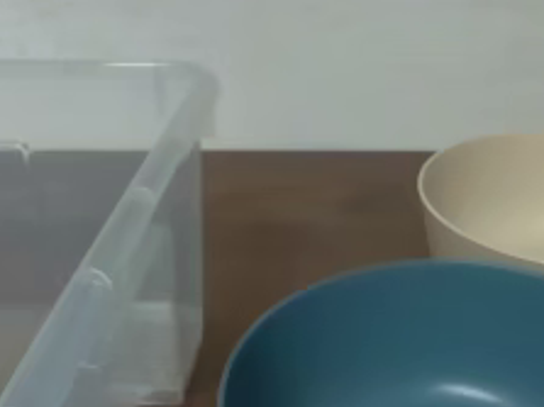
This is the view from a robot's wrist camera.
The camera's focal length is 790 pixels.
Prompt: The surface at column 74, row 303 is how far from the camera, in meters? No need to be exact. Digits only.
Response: 0.21

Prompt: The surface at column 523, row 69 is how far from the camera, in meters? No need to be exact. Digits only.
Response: 0.55

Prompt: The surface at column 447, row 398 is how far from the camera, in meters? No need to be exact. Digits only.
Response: 0.34

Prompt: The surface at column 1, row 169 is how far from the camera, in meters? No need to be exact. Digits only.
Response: 0.39

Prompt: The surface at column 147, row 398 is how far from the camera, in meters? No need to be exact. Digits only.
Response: 0.37

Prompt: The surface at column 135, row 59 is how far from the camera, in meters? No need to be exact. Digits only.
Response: 0.57

